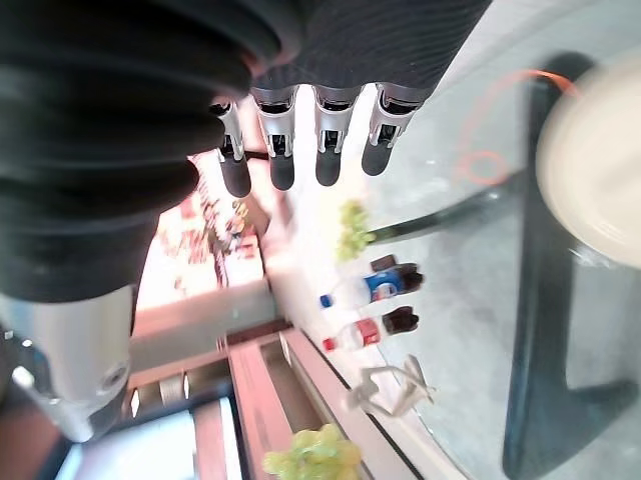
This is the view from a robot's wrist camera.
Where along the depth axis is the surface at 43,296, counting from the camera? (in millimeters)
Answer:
62mm.
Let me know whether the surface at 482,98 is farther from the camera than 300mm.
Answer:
Yes.
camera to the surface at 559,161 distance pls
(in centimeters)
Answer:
37.1cm.
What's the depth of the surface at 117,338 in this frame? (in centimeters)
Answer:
8.5cm.
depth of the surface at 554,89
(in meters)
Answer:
0.382m.
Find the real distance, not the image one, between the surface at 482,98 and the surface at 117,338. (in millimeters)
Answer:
572mm.
